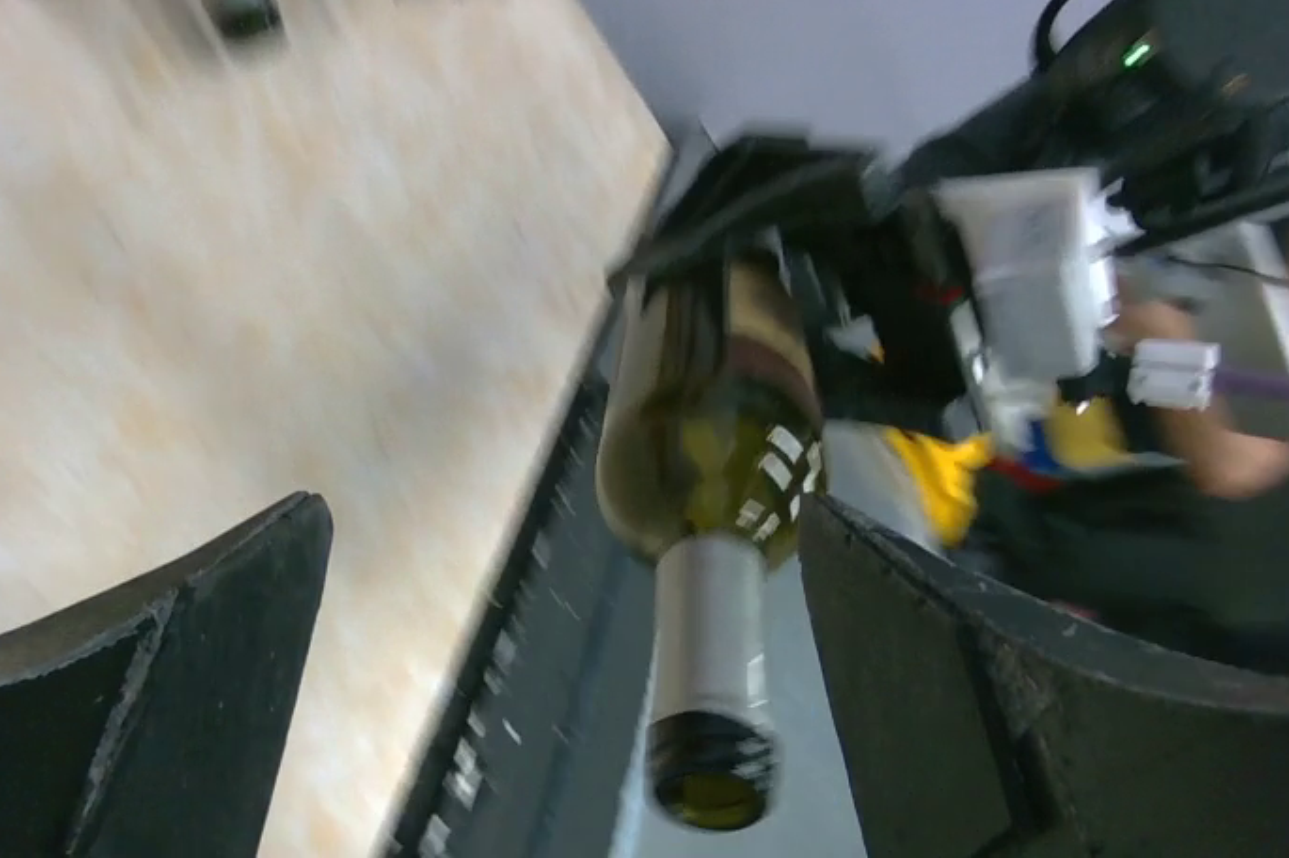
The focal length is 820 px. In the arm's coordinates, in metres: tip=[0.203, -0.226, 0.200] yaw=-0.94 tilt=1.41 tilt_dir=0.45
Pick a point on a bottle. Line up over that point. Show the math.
Bottle: at (710, 471)
Going straight down, the gripper lands at: (112, 642)
Offset right in the picture ≈ 0.085 m
Offset up in the picture ≈ 0.038 m
Picture right, in the arm's axes = (cos(yaw), sin(yaw)) = (cos(-0.94), sin(-0.94)) = (0.590, -0.808)
Picture up, in the arm's axes = (-sin(yaw), cos(yaw)) = (0.808, 0.590)
Move = offset right × picture right + offset up × picture up = 0.085 × (0.590, -0.808) + 0.038 × (0.808, 0.590) = (0.081, -0.046) m
Goal = tip + move = (0.203, -0.226) + (0.081, -0.046) = (0.284, -0.272) m
Distance to move = √(0.081² + (-0.046)²) = 0.093 m
Lined up before moving (within 0.02 m)? 0.093 ≥ 0.02, so no
